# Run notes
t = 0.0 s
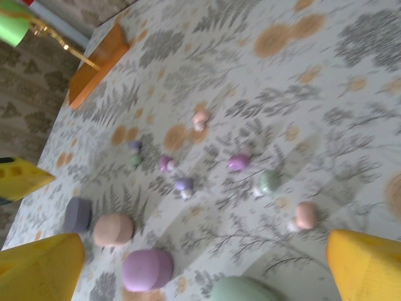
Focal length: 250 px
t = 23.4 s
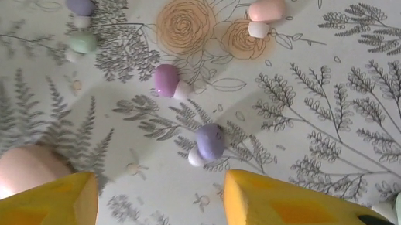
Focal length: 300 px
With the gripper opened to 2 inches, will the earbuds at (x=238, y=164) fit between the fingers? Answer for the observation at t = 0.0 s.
Yep.
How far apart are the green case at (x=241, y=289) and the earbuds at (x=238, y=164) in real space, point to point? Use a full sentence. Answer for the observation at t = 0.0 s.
The straight-line distance between the green case at (x=241, y=289) and the earbuds at (x=238, y=164) is 4.3 inches.
